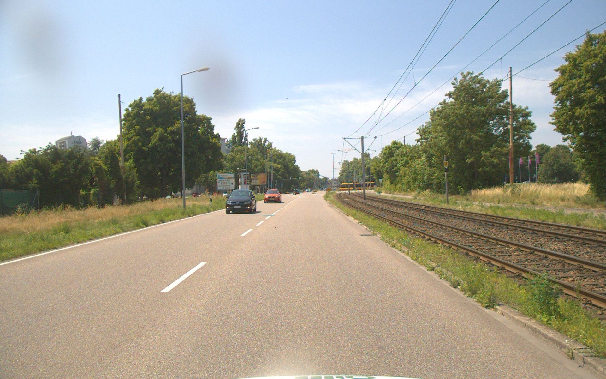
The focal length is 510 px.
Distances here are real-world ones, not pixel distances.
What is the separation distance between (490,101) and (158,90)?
151 feet

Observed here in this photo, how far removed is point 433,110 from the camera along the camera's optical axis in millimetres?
68167

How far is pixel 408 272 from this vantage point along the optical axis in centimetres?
950

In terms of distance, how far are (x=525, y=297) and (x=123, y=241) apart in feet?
41.1

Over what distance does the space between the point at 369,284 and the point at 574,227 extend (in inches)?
455

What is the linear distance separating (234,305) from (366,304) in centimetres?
175

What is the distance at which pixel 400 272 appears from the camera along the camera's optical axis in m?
9.48

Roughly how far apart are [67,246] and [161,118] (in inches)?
2307

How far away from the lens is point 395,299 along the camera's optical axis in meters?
7.19

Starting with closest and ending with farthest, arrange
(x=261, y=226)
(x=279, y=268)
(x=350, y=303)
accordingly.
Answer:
(x=350, y=303) < (x=279, y=268) < (x=261, y=226)

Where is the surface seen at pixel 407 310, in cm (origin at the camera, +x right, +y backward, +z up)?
(128, -653, -151)

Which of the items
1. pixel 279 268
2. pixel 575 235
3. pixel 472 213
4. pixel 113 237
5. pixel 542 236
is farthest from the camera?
pixel 472 213

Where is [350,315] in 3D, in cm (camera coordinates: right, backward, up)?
(53, -627, -151)

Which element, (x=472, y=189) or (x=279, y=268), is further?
(x=472, y=189)

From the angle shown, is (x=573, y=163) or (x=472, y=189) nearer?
(x=573, y=163)

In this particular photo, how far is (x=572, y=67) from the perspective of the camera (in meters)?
30.2

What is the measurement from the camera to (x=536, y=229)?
16.3m

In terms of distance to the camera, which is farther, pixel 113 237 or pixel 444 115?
pixel 444 115

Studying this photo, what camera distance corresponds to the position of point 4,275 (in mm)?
9478

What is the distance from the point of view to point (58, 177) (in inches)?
1400

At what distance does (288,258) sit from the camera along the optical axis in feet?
37.0

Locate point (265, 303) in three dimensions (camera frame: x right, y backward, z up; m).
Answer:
(-0.57, -6.89, -1.51)

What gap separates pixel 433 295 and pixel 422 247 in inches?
210
